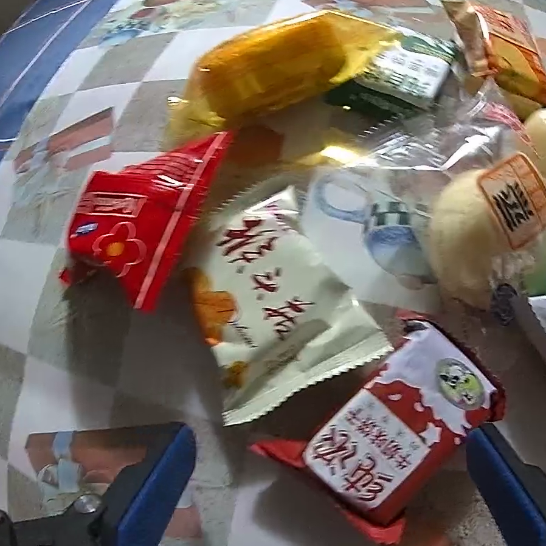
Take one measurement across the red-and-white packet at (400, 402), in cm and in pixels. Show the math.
Real span ≈ 6.6 cm
Edges: (327, 490), (452, 340)
Span in pixels = √((452 - 327)² + (490 - 340)²) = 195 px
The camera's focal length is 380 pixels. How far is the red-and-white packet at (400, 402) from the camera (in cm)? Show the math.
Depth = focal length · real span / span in pixels = 380 · 6.6 / 195 = 12.9 cm
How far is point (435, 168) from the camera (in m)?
0.118
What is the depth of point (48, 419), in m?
0.143
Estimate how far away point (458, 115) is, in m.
0.122
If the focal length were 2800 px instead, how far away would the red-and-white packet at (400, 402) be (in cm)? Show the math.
Depth = focal length · real span / span in pixels = 2800 · 6.6 / 195 = 94.8 cm
